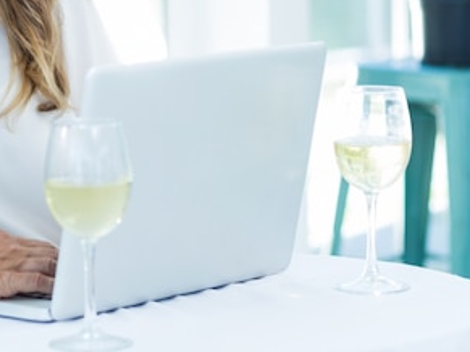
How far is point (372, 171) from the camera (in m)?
2.851
